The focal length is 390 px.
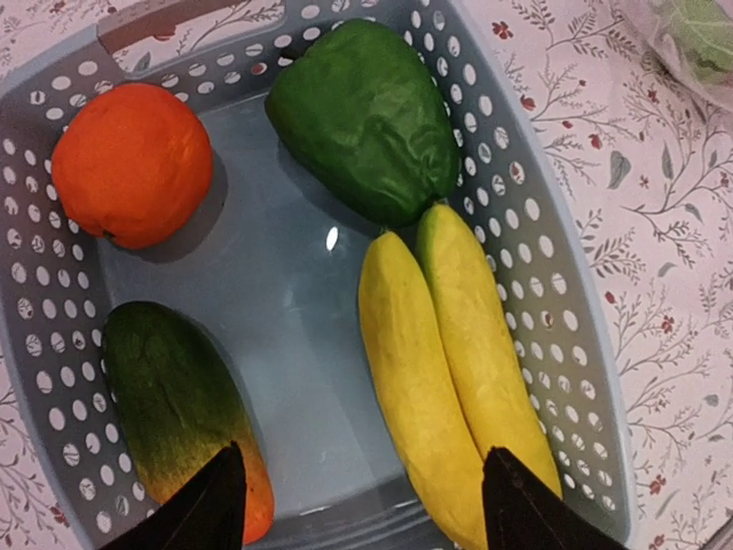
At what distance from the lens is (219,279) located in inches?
7.43

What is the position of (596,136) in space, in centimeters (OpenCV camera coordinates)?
(15.9, -9.1, 22.4)

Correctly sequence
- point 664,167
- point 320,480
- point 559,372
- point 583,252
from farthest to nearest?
point 664,167 → point 320,480 → point 559,372 → point 583,252

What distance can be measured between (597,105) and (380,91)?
189 mm

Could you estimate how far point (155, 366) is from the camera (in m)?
0.136

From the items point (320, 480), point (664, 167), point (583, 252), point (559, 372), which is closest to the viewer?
point (583, 252)

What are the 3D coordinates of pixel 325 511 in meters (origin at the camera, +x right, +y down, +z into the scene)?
(-0.020, 0.129, 0.181)

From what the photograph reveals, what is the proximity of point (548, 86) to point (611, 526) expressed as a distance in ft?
0.848

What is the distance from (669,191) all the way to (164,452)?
350 mm

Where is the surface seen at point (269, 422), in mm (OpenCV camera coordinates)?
(-47, 77, 183)

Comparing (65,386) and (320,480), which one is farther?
(320,480)

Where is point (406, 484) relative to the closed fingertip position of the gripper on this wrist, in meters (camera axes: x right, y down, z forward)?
(0.023, 0.062, 0.093)

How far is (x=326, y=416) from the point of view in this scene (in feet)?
0.613

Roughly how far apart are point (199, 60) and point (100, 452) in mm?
181

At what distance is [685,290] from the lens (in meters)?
0.221

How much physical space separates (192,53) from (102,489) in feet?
0.634

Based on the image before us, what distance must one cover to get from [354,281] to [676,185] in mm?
258

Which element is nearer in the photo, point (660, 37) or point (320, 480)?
point (320, 480)

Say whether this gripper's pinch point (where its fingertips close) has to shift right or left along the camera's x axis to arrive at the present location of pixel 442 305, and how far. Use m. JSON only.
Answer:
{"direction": "right", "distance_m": 0.033}

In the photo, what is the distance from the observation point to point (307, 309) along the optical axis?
7.55 inches

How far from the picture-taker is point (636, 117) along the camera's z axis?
9.10 inches

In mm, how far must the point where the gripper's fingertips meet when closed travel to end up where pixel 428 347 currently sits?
73

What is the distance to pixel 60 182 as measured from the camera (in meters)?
0.124

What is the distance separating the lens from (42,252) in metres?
0.132

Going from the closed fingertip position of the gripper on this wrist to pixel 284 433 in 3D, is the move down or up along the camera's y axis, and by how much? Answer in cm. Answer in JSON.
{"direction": "down", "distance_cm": 3.1}

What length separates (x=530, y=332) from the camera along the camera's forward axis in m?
0.162

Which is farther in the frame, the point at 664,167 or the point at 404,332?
the point at 664,167
